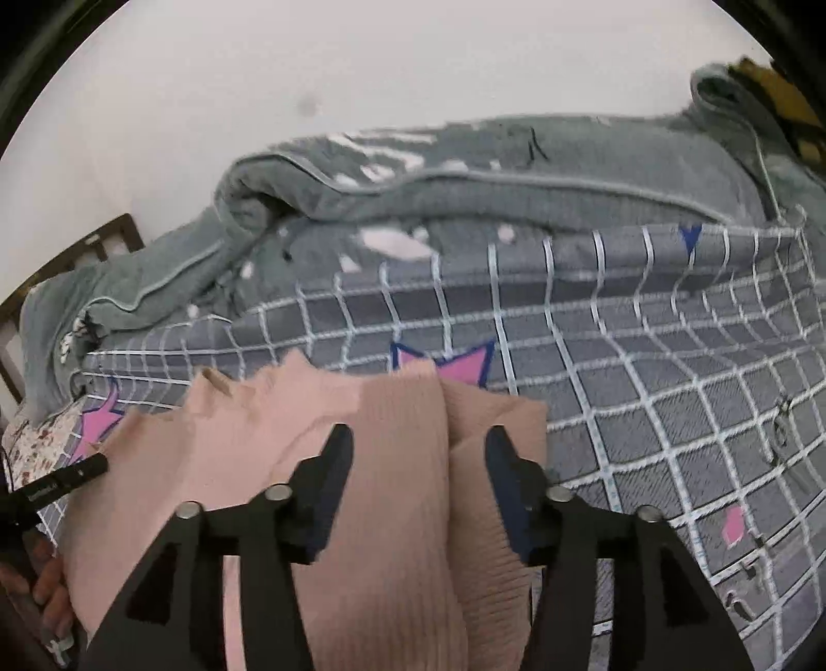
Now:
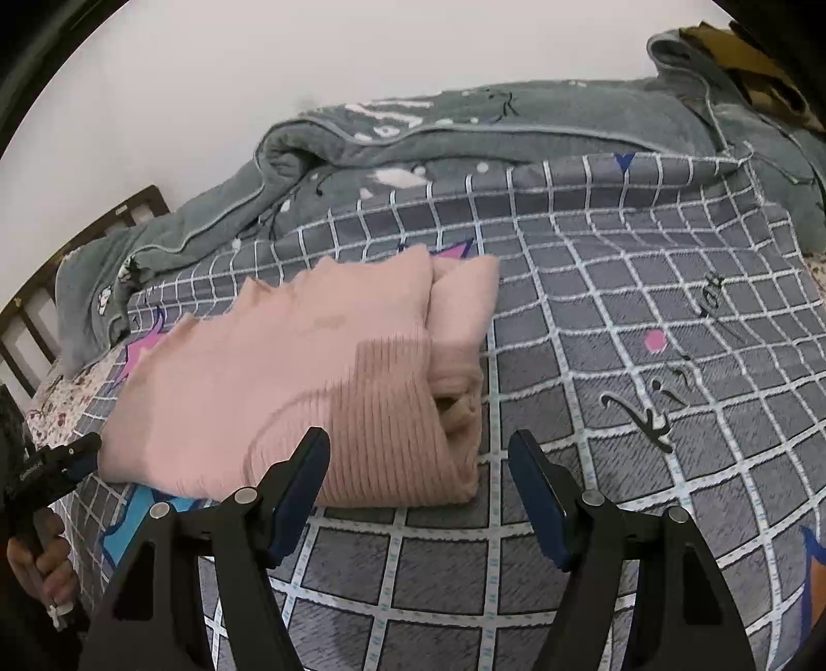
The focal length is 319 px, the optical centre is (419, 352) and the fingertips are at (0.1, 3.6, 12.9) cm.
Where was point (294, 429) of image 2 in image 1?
out of view
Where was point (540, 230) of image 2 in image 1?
[581, 328]
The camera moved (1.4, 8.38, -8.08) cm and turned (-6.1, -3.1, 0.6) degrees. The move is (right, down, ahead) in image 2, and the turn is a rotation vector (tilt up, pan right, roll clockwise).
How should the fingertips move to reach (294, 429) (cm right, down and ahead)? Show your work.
In image 1: out of view, so can't triangulate
Depth: about 14.2 cm
Right of the camera: about -6.0 cm
Down from the camera: about 3.7 cm
From the fingertips = (right, down, depth) - fingertips = (-6.0, 3.7, 14.2) - (0.1, 3.6, 12.9) = (-6.1, 0.1, 1.3) cm
Between the fingers? no
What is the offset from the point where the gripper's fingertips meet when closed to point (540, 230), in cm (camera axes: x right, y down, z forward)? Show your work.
In image 1: (581, 328)
Lens distortion: large, but it mostly cancels out here
Corrected for the turn = (581, 328) rotated by (6.1, 3.1, -0.6) degrees = (605, 290)
Shift in x = 605 - 540 = 65 px
Pixels from centre = 605 - 419 = 186 px
Depth = (focal length * move right - pixels from centre * move ahead) / shift = (319 * 1.4 - 186 * (-8.08)) / 65 = (446.6 - (-1502.88)) / 65 = 1949.48 / 65 = 30.0 cm
Right of the camera: about 12.7 cm
Down from the camera: about -12.8 cm
From the fingertips = (right, down, depth) - fingertips = (12.7, -12.8, 30.0) - (0.1, 3.6, 12.9) = (12.6, -16.4, 17.1) cm
Between the fingers? no
